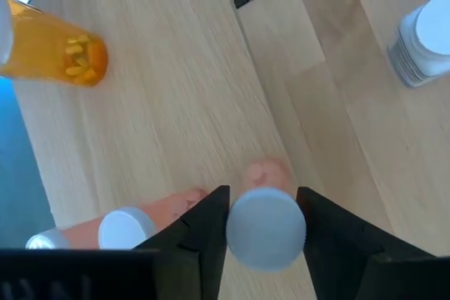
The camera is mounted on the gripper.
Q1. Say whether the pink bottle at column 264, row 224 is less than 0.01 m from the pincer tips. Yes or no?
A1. No

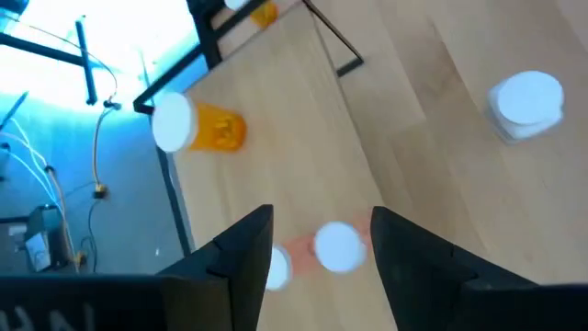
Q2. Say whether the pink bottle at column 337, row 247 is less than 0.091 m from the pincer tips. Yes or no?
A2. Yes

